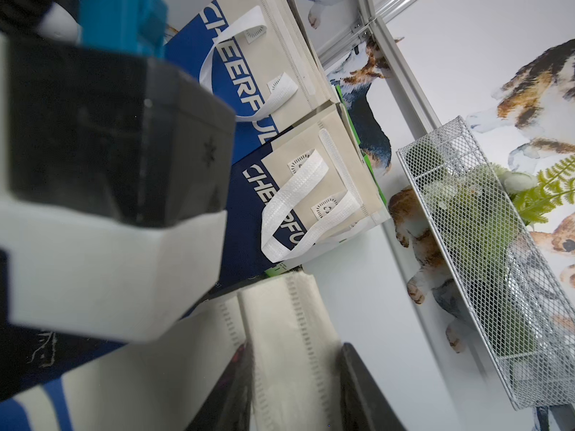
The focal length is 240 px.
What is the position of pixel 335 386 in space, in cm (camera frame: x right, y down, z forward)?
(1.8, 5.8, 8.6)

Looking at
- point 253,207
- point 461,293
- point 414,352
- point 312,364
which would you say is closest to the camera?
point 312,364

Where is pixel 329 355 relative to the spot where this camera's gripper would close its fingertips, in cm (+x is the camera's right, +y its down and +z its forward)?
(1.1, -0.3, -0.6)

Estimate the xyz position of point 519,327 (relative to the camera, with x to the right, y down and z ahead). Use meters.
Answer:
(0.309, 0.138, 0.304)

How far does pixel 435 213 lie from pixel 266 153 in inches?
11.42

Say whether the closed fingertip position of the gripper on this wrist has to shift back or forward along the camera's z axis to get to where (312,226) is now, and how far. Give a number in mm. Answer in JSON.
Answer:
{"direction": "forward", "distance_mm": 186}

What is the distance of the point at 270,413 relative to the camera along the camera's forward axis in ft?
0.276

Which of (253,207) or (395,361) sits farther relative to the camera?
(395,361)

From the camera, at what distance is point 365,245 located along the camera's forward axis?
0.542 m

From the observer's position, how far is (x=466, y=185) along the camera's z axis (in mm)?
359

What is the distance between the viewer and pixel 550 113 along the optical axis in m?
0.423

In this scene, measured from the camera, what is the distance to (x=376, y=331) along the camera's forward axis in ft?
1.641

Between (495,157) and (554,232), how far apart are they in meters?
0.155

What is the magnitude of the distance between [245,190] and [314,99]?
0.495ft

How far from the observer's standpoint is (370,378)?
0.232ft

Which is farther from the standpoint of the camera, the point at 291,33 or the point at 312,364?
the point at 291,33

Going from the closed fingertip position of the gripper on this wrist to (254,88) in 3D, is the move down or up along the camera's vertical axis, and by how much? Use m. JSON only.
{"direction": "up", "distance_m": 0.214}

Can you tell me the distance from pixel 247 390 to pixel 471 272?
0.389 meters

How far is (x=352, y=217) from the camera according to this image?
0.276 meters

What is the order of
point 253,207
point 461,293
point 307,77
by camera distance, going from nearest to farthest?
point 253,207, point 307,77, point 461,293

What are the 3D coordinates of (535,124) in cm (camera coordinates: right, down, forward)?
(46.3, -15.9, 43.1)

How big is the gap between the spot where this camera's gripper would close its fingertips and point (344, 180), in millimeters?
193

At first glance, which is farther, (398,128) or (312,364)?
(398,128)

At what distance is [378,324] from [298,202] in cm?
37.1

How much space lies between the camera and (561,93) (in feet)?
1.378

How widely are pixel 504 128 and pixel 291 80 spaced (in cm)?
44.1

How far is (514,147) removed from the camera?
17.39 inches
